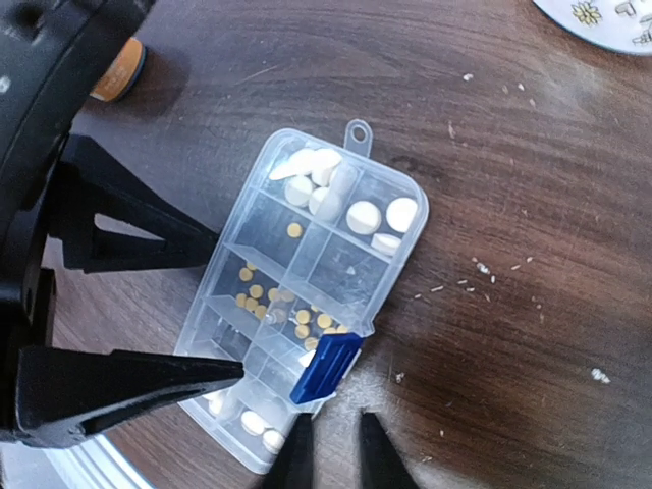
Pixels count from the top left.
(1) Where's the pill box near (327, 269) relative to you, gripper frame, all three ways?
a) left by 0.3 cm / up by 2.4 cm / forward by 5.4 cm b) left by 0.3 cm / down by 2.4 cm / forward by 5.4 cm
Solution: a
